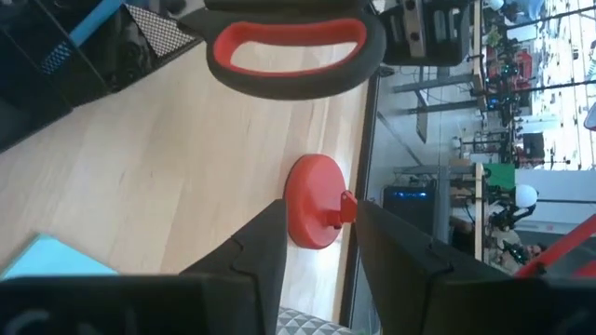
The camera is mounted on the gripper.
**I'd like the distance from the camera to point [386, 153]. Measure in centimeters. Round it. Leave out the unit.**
249

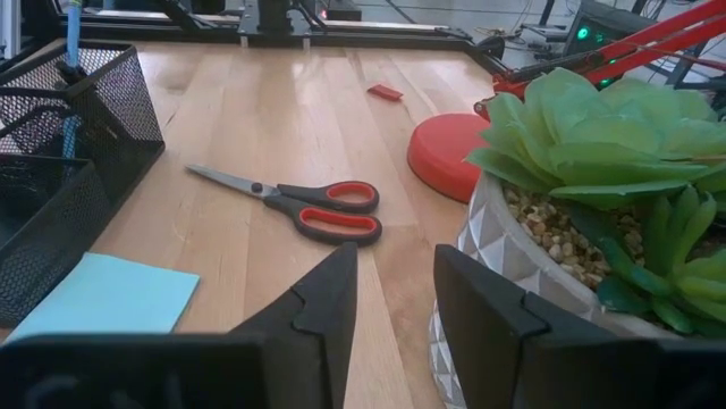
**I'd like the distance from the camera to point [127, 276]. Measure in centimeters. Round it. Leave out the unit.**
23

